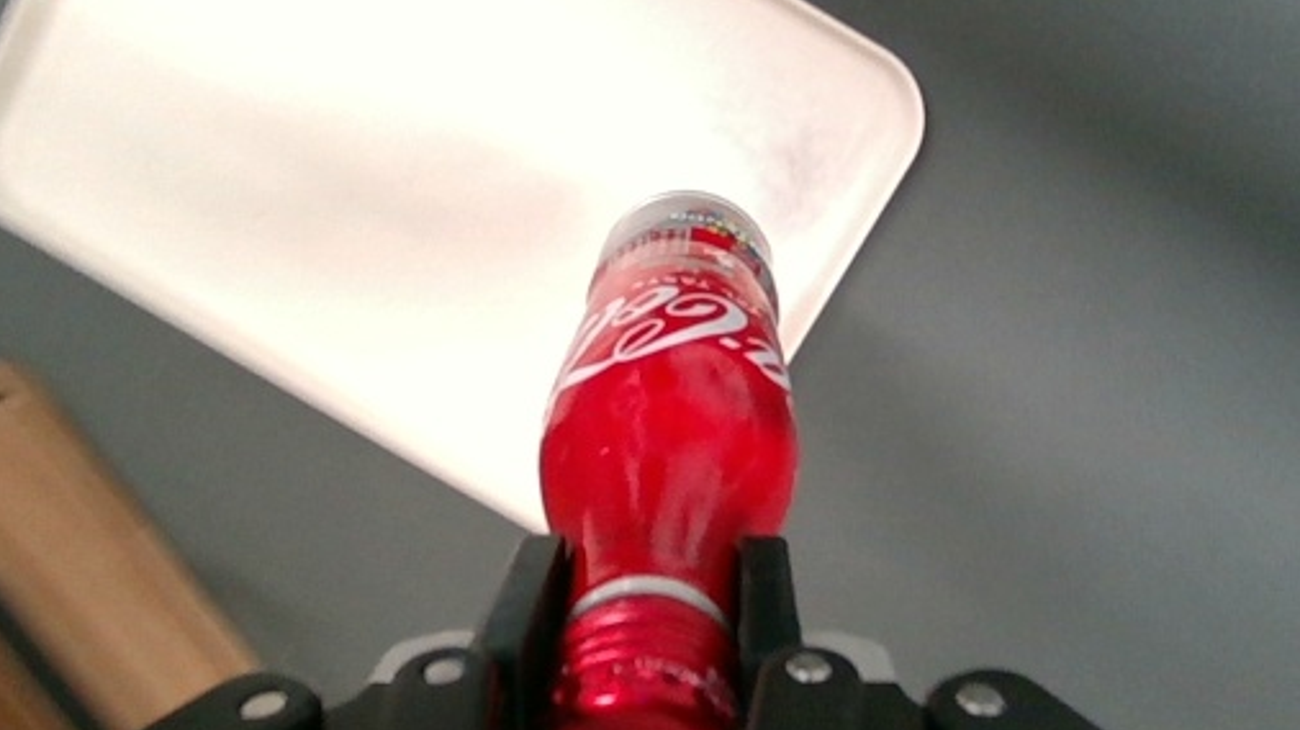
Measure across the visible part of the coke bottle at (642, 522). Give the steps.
Physical size ≈ 3.8 cm
Edges: (547, 522), (781, 524)
Apparent size = sqrt((781 - 547)^2 + (524 - 522)^2) = 234 px
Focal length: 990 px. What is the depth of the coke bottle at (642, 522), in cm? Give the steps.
Distance from the camera = focal length * physical size / apparent size = 990 * 3.8 / 234 = 16.1 cm
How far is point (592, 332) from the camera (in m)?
0.193
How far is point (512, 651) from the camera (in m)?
0.117
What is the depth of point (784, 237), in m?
0.447
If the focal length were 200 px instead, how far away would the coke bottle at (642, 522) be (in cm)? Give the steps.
Distance from the camera = focal length * physical size / apparent size = 200 * 3.8 / 234 = 3.2 cm
